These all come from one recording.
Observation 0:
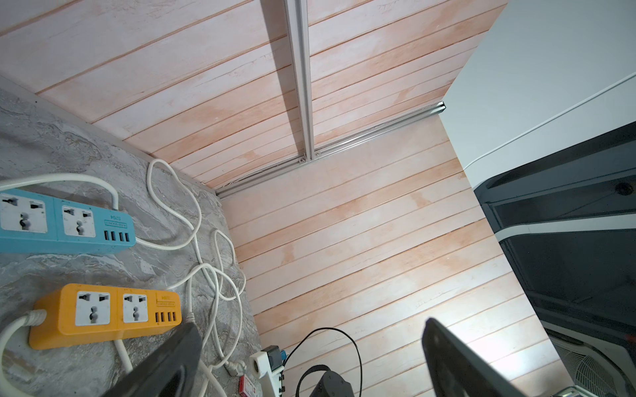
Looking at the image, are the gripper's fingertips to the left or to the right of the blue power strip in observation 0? right
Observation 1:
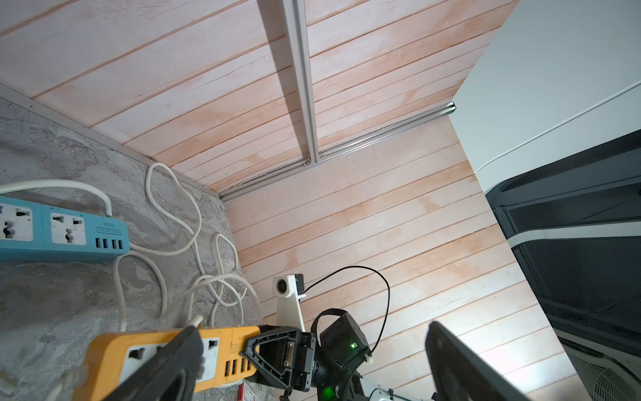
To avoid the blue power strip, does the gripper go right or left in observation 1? right
